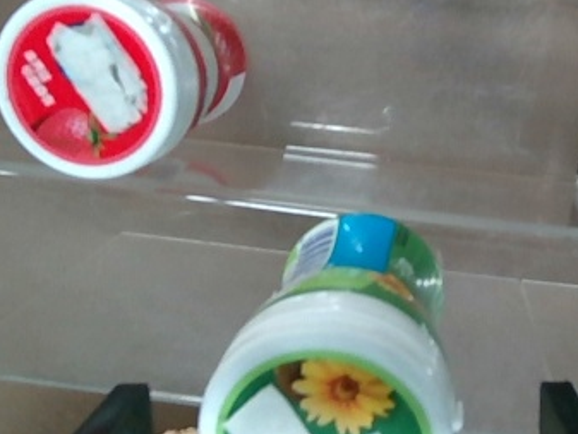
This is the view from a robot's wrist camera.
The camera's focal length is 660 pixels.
**what sideways move puts the gripper in line with the red bottle at [107, 81] (inches)?**
Left 2.8 inches.

**In 3D, how far are the fingertips from the gum at [335, 426] (inches)?**
0.7 inches.

**How far in front of the end effector tip, along its axis, is the red bottle at [107, 81] (inches)?**
1.6 inches.

**Operator here: in the gripper camera, should I jog up or down to aim at the red bottle at [107, 81]?**
Up.

